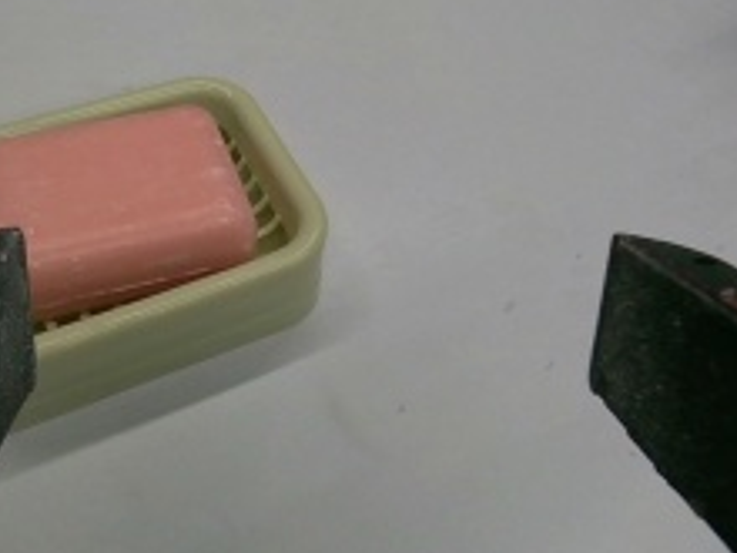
Prompt: What's the 3D distance pixel (735, 145) to the soap at (108, 206)? Answer in centimeters. Just the number.
Response: 25.4

Prompt: At what distance from the camera does pixel (601, 152) appear? Answer in centimeters. Just the number.
Response: 30.2

Prompt: Now determine: pixel (343, 112) or the soap at (108, 206), which is farther from the camera?
Response: pixel (343, 112)

Prompt: need distance pixel (343, 112) to pixel (333, 105)
Answer in centimeters. Just the number.
Response: 0.5

